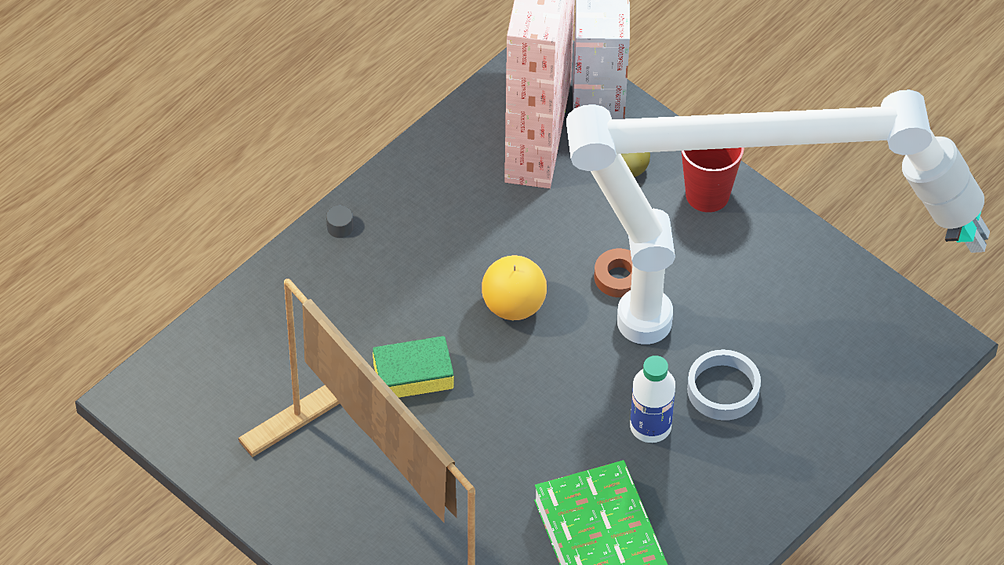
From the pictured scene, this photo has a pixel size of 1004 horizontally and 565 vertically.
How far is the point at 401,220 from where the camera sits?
4.30 meters

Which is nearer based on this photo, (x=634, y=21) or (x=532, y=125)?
(x=532, y=125)

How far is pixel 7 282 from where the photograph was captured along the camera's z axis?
16.528ft

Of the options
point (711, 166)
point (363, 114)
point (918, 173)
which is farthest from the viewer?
point (363, 114)

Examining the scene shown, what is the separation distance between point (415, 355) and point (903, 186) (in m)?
1.30

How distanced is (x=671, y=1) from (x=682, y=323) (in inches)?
50.67

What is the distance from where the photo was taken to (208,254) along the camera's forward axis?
507.2 centimetres

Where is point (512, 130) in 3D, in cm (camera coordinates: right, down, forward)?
(1.4, -19.8, 424.0)

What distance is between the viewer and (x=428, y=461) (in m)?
3.75

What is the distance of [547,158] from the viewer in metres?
4.28

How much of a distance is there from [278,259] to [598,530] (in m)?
0.60

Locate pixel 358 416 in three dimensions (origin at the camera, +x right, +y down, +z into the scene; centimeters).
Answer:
(-17.1, 15.9, 387.6)

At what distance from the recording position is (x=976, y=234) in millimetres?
4090

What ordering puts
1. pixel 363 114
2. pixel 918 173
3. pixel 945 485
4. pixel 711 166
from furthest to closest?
pixel 363 114
pixel 945 485
pixel 711 166
pixel 918 173

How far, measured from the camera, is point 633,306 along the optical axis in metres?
4.15

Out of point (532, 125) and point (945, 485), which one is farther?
point (945, 485)

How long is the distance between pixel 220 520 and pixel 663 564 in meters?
0.55

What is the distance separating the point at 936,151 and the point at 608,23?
507 mm

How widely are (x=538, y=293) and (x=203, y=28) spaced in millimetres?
1365

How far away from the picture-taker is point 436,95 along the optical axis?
5.26 m

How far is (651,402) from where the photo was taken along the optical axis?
158.34 inches

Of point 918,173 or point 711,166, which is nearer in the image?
point 918,173

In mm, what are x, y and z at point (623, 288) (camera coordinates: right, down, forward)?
(157, 8, 4211)
